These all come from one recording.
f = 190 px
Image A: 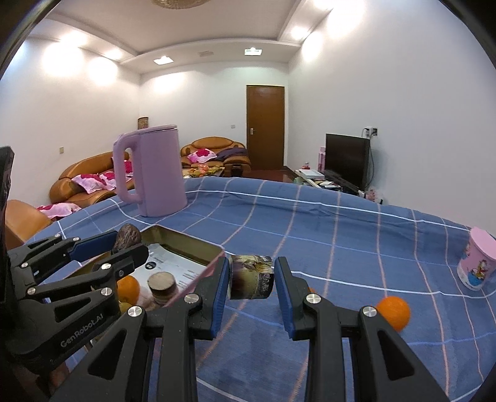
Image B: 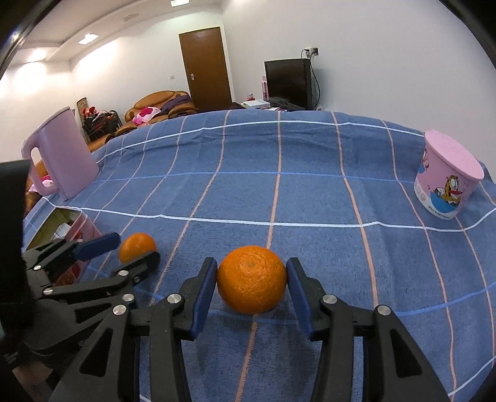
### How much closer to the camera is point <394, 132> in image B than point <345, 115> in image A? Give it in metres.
1.49 m

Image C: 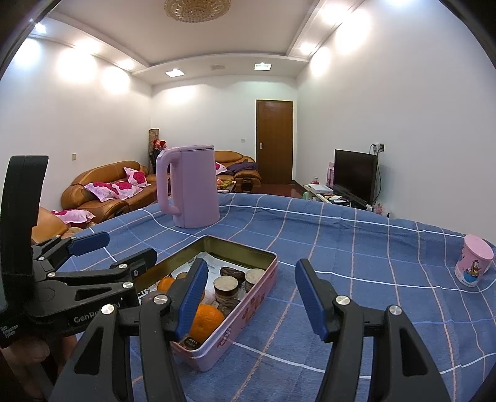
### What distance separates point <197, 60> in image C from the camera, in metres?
about 2.79 m

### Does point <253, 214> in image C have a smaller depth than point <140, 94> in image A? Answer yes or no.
yes

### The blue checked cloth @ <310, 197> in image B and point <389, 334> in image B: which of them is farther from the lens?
the blue checked cloth @ <310, 197> in image B

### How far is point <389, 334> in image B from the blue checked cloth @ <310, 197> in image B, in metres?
about 0.17 m

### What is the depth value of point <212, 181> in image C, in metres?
about 0.50 m

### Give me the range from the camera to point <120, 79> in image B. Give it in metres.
about 2.53 m

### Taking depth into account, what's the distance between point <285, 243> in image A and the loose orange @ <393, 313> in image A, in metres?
about 0.21 m

